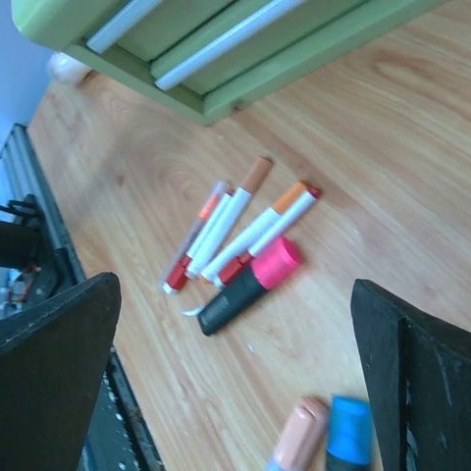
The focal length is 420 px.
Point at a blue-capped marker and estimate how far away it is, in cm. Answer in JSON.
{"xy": [351, 421], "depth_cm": 24.5}
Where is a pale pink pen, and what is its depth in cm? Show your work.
Position in the image: (222, 185)
Edges: (158, 283), (225, 181)
Size in pixels = sqrt((225 - 158)**2 + (283 - 181)**2) = 122 px
Actual size ~ 11.8 cm
Depth = focal length * actual size / size in pixels = 420 * 11.8 / 122 = 40.6 cm
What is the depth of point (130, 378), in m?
0.41
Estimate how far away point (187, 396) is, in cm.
35.6
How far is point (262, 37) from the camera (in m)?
0.32
